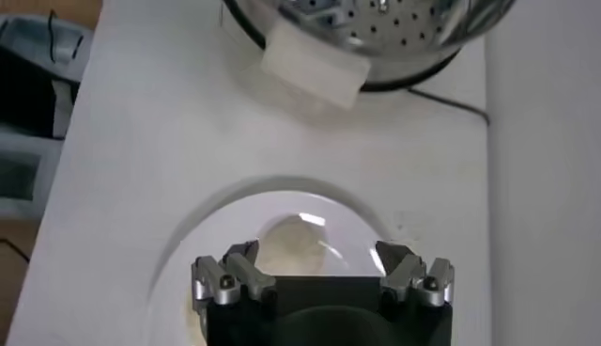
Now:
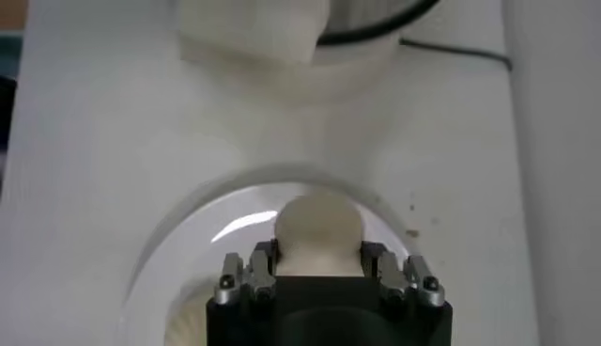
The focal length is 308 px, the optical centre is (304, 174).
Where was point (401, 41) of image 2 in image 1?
[408, 90]
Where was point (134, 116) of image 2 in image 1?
[178, 119]
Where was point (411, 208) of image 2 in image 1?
[400, 226]
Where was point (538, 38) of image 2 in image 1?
[511, 102]
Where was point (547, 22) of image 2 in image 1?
[519, 91]
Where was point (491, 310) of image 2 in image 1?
[456, 320]
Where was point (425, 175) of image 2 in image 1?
[413, 200]
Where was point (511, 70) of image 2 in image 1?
[489, 125]
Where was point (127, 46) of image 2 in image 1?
[178, 60]
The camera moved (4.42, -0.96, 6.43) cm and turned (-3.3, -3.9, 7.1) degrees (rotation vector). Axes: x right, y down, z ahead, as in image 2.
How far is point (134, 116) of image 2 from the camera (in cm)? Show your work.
In image 1: (178, 119)
Lens distortion: small
With the camera's turn undone = (178, 119) rotated by (3.3, 3.9, -7.1) degrees = (194, 117)
Parallax in x = 194 - 134 = 60 px
Pixels from centre = 194 - 304 = -110 px
Depth = (focal length * move right - pixels from centre * move ahead) / parallax = (308 * 4.42 - (-110) * 6.43) / 60 = (1361.36 - (-707.3)) / 60 = 2068.66 / 60 = 34.5 cm
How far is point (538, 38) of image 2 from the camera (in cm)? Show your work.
In image 1: (511, 102)
Lens distortion: small
With the camera's turn undone = (511, 102) rotated by (3.3, 3.9, -7.1) degrees = (535, 51)
Parallax in y = 51 - 38 = 13 px
Pixels from centre = 51 - 174 = -123 px
Depth = (focal length * move down - pixels from centre * move ahead) / parallax = (308 * (-0.96) - (-123) * 6.43) / 13 = (-295.68 - (-790.89)) / 13 = 495.21 / 13 = 38.1 cm
